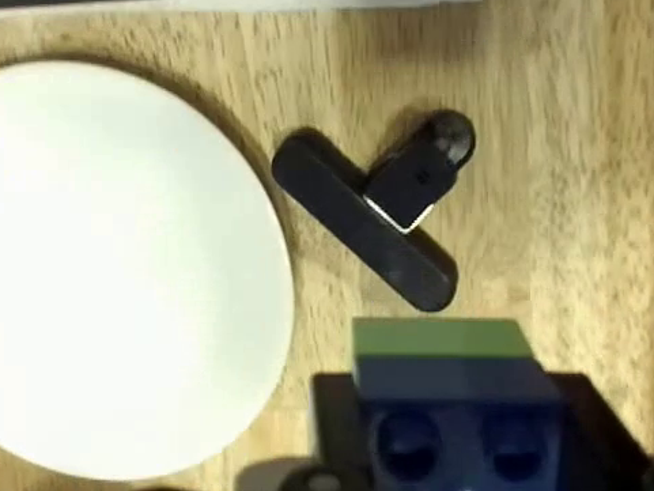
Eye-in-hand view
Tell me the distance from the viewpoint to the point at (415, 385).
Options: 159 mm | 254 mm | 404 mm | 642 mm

159 mm

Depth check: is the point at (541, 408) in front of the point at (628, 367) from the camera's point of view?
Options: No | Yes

Yes

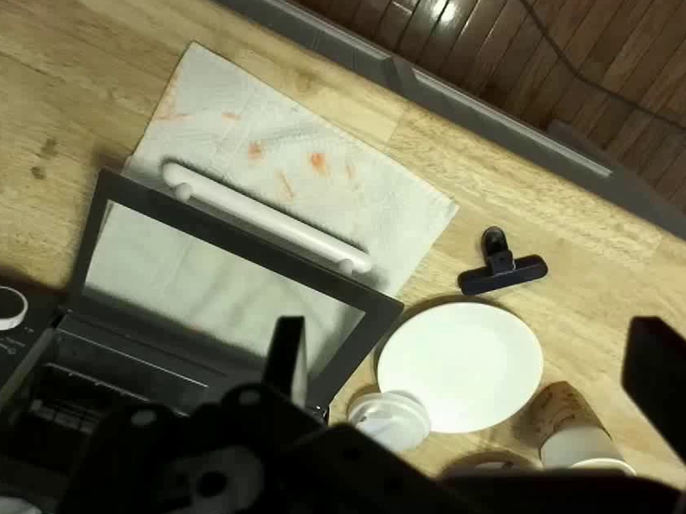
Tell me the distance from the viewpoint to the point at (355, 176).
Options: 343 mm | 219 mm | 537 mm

537 mm

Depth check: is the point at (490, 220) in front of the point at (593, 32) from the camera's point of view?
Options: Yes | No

Yes

